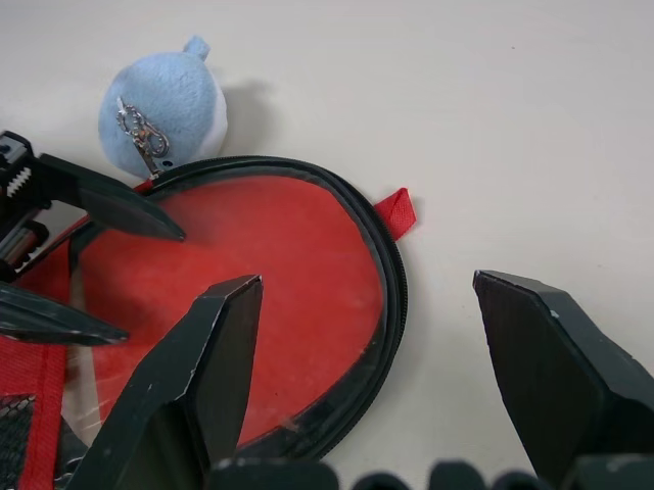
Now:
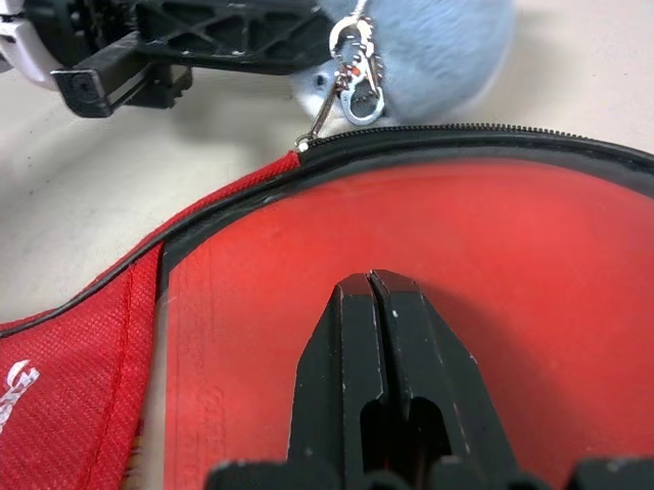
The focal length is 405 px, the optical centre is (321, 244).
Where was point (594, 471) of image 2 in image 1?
on the gripper
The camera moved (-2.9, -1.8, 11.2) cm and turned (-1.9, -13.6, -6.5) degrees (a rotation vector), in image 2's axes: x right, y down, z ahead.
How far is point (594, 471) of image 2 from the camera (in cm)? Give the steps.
In image 1: it moves with the camera, so can't triangulate
Depth ≈ 4.9 cm
